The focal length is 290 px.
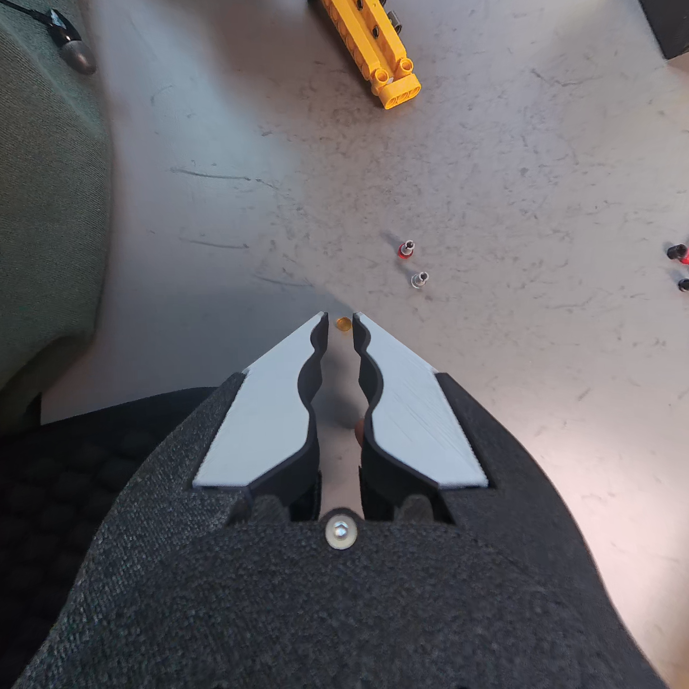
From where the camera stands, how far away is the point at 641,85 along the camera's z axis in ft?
0.536

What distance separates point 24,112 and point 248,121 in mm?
93

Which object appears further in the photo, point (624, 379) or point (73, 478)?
point (624, 379)

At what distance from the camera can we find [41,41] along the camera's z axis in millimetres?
130

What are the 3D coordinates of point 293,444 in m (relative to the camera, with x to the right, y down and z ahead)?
(-0.013, 0.025, 0.071)

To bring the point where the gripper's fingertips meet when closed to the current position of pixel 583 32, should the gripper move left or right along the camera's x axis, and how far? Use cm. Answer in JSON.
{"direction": "right", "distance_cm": 13.5}

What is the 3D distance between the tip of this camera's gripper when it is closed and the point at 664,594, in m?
0.232

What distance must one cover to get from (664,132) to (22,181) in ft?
1.061

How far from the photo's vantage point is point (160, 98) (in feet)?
0.515

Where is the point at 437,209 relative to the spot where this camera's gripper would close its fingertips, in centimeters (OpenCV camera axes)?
(5.2, -6.0, 0.7)

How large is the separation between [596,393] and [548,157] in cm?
13.4

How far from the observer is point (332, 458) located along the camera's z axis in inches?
6.15

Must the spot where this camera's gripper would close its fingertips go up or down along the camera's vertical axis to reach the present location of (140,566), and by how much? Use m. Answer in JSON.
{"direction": "down", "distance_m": 0.053}

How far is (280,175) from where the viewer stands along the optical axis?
15.8 cm

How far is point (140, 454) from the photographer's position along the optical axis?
5.24 inches

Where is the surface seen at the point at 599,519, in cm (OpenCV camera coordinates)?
(14.0, 9.6, 15.9)

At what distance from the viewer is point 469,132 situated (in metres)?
0.161

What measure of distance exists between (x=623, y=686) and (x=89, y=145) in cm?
24.2

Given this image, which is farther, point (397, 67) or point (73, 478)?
point (397, 67)

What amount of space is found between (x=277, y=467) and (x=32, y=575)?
15.9 cm

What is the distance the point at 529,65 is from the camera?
0.162m

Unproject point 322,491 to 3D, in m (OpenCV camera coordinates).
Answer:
(-0.012, 0.079, 0.156)

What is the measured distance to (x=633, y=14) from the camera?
164 millimetres

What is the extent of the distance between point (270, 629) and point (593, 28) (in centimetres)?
29.3
